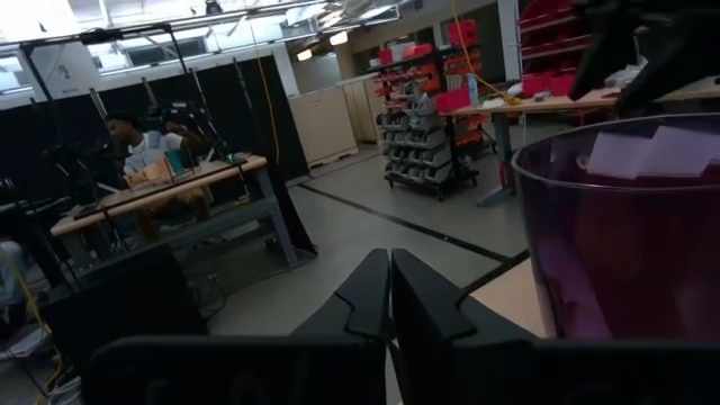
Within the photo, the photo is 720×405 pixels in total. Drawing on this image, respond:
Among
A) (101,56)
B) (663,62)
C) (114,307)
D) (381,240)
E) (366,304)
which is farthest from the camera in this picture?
(101,56)

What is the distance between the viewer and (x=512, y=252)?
2061mm

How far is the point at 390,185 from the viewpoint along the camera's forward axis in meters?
3.649

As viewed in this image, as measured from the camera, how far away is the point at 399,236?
256.8 cm

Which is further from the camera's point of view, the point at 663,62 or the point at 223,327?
the point at 223,327

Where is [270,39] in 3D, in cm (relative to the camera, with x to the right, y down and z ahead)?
(-119.9, -216.6, 473.3)

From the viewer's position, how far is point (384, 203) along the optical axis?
3.257 meters

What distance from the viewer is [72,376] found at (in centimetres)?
195.4

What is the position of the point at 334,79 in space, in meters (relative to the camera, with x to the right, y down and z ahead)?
(-0.390, -1.783, 5.130)

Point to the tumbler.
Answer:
[630,225]

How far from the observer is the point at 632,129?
158 mm

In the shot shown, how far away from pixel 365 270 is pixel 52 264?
280.6 centimetres

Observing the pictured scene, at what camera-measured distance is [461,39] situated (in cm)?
291.8

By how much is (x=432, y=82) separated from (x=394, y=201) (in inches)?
40.76

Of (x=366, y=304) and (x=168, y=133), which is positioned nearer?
(x=366, y=304)

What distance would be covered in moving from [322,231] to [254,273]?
66.5 centimetres

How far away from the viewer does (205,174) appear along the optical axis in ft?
7.743

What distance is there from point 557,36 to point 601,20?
3891mm
